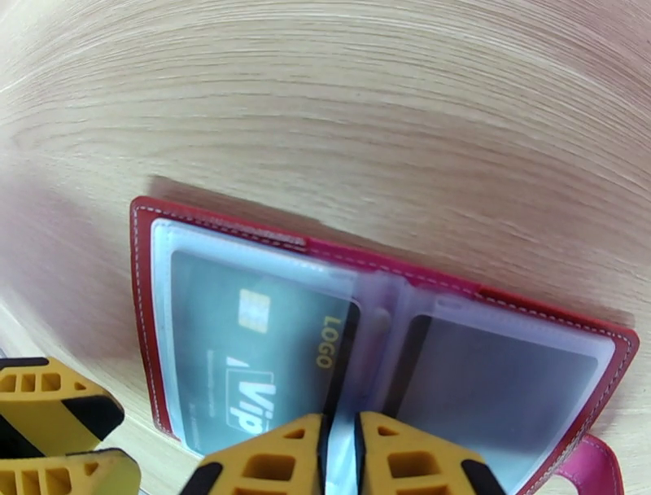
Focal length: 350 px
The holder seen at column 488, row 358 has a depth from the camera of 3.0 inches.
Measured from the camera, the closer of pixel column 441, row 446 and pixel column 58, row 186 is pixel column 441, row 446.
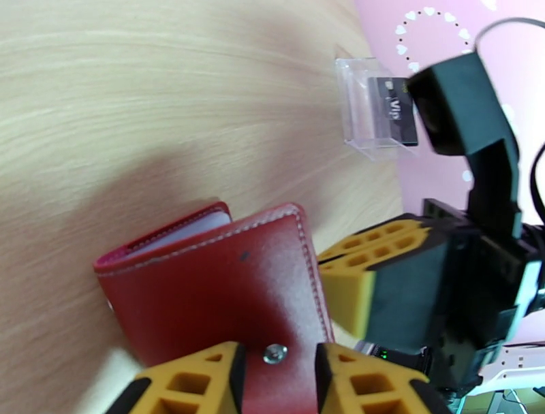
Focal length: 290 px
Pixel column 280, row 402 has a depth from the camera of 3.9 inches.
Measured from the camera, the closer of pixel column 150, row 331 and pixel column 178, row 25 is pixel column 150, row 331.
